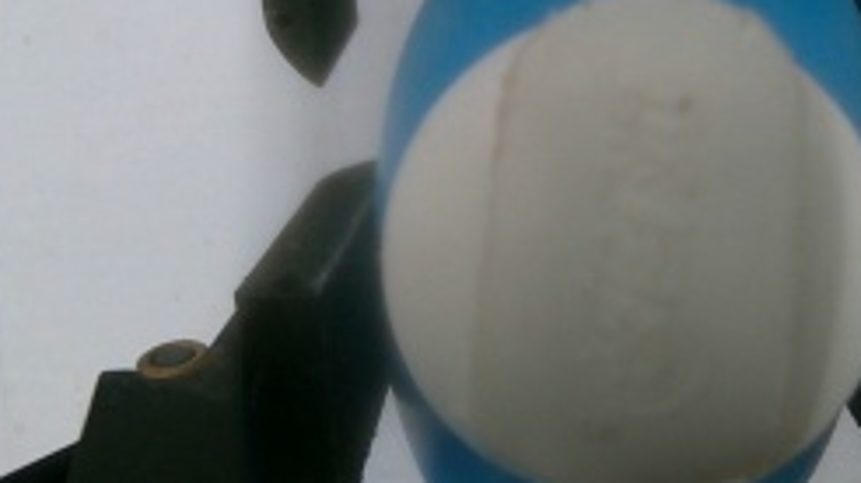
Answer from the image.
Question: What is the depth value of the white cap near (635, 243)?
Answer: That's 6 cm.

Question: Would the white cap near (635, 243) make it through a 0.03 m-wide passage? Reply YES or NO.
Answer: NO

